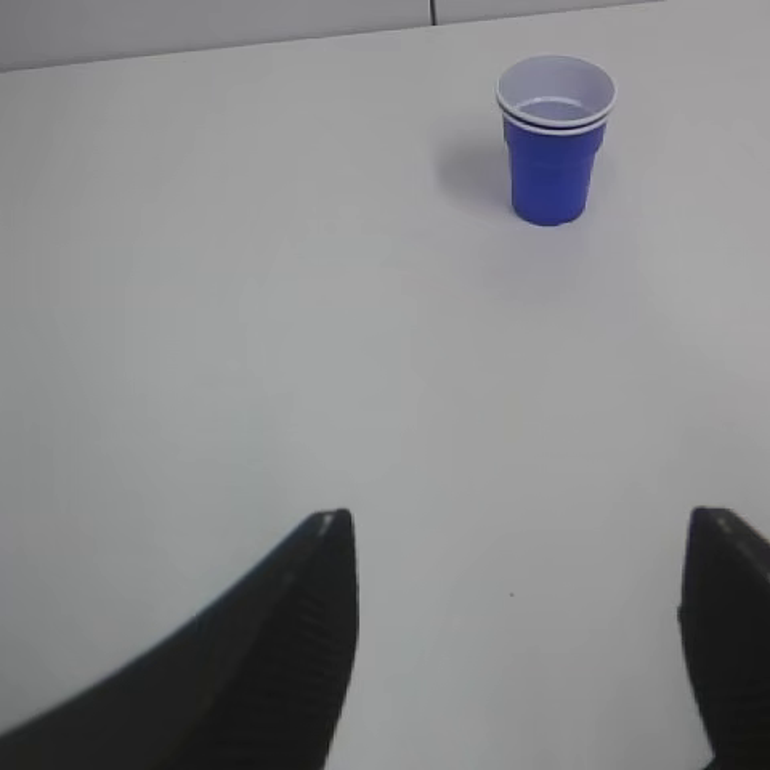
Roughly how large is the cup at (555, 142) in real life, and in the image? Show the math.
Real size ≈ 10.4 cm
Edges: (555, 56), (555, 223)
Apparent size = 223 - 56 = 167 px
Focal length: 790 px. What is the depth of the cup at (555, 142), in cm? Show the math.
Distance = focal length × real size / apparent size = 790 × 10.4 / 167 = 49.2 cm
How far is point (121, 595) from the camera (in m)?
0.36
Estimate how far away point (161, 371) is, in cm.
44.5
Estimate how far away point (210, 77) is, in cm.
62.5
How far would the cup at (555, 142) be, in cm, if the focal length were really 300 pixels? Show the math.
Distance = focal length × real size / apparent size = 300 × 10.4 / 167 = 18.7 cm
